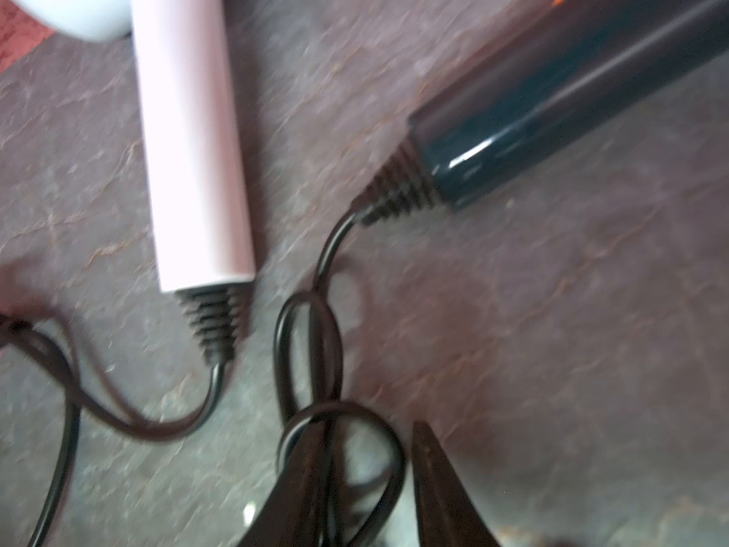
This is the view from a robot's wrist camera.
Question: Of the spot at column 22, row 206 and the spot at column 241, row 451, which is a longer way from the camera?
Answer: the spot at column 22, row 206

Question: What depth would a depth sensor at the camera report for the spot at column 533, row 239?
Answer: 10.3cm

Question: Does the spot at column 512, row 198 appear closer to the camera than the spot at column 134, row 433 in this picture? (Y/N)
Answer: Y

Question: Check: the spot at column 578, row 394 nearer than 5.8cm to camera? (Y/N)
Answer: N

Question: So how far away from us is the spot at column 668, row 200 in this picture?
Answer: 9.2cm

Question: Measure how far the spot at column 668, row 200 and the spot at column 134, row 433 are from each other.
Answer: 22.2cm

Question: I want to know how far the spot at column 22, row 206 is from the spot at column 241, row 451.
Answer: 20.6cm

